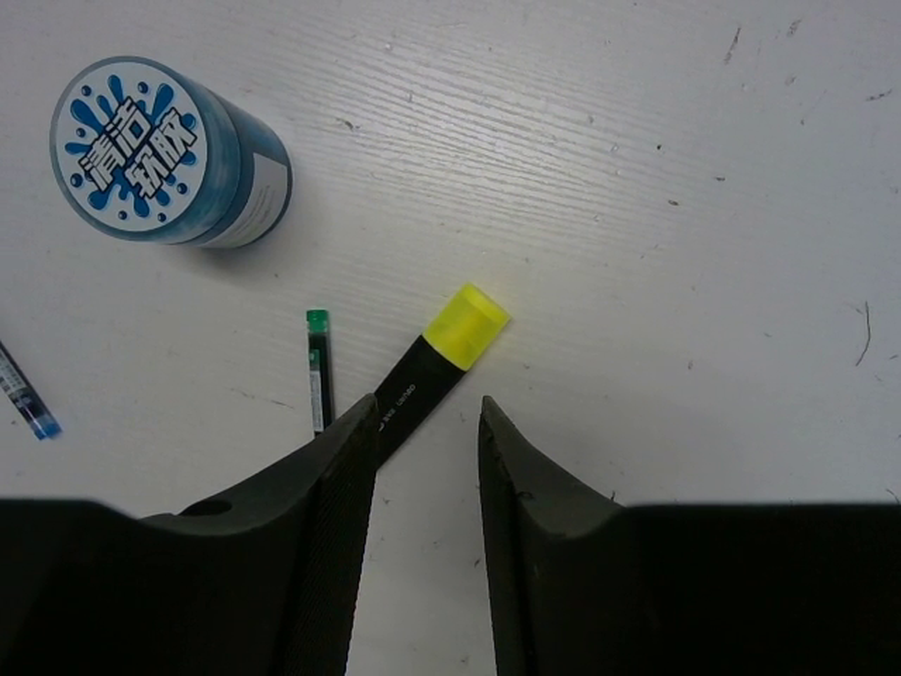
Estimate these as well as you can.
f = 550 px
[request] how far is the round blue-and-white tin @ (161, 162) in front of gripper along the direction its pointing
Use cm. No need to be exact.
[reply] 9 cm
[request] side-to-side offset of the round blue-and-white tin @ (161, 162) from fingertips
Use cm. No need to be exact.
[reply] left 10 cm
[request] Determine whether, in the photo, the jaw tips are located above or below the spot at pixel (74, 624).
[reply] above
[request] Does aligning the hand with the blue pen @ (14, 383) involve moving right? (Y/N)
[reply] N
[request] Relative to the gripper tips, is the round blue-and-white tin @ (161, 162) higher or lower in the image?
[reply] higher
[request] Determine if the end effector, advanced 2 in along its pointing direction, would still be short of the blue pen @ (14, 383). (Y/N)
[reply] Y
